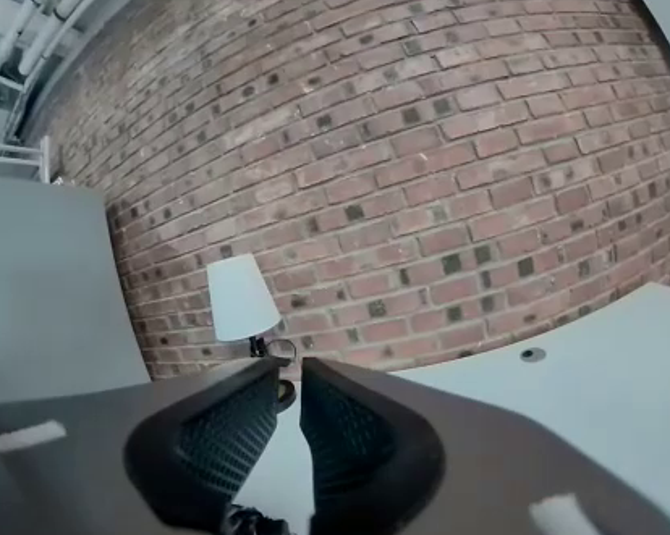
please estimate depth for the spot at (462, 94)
The spot at (462, 94) sits about 0.472 m away.

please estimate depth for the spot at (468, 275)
The spot at (468, 275) sits about 0.549 m away.

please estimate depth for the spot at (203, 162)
The spot at (203, 162) sits about 0.591 m away.

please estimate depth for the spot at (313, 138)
The spot at (313, 138) sits about 0.542 m away.

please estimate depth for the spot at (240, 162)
The spot at (240, 162) sits about 0.576 m away.

